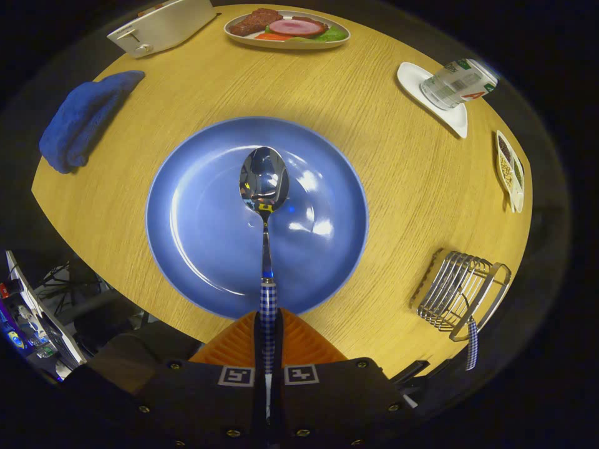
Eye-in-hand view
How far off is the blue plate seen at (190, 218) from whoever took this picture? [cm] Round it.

18 cm.

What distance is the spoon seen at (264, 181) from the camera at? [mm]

148 mm.

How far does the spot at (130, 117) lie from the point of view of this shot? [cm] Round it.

17 cm.

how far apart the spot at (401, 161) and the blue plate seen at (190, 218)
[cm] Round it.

24 cm.

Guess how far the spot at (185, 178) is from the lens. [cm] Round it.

17 cm.

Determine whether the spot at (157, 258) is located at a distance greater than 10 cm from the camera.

Yep.

